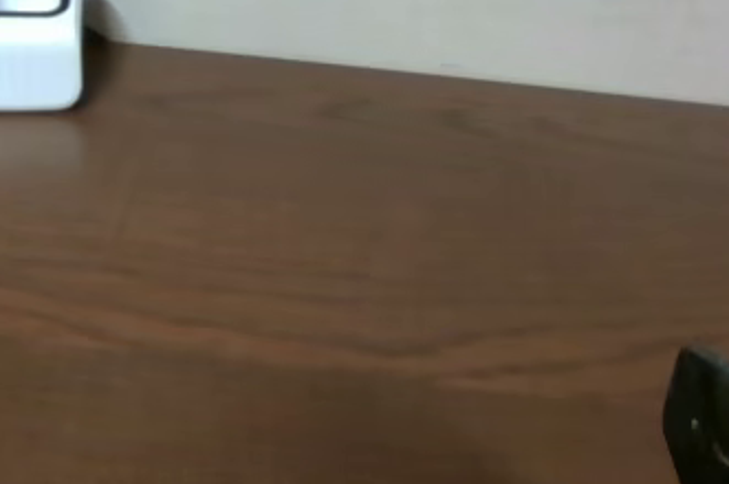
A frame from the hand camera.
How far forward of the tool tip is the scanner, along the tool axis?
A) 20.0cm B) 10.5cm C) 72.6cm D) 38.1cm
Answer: D) 38.1cm
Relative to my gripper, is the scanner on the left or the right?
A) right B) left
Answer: B) left
